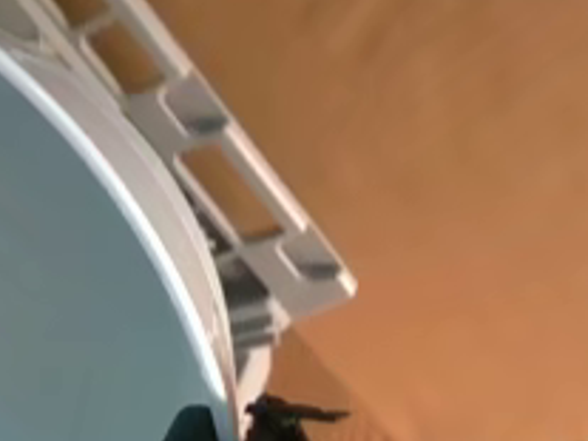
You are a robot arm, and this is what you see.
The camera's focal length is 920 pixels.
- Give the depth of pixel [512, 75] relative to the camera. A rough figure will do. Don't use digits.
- Forty-one centimetres
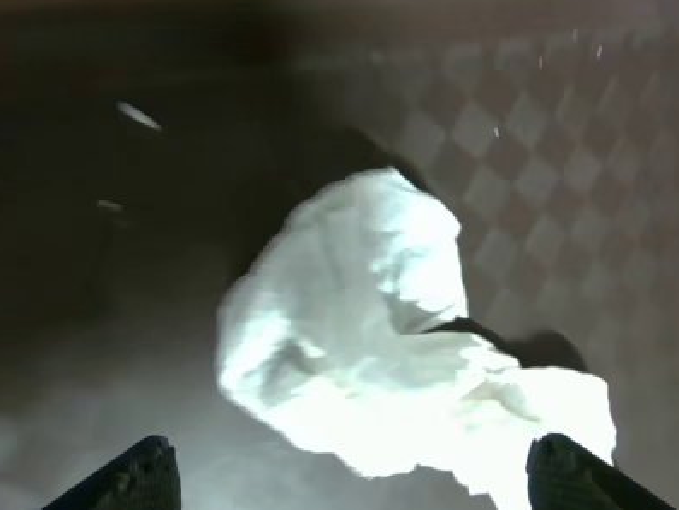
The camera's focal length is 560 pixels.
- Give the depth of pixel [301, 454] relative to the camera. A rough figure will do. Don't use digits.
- Fourteen centimetres
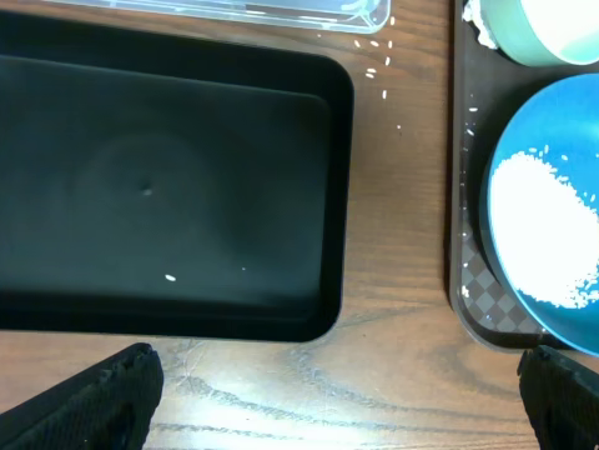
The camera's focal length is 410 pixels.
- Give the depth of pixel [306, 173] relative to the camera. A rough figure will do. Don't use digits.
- Twenty-nine centimetres
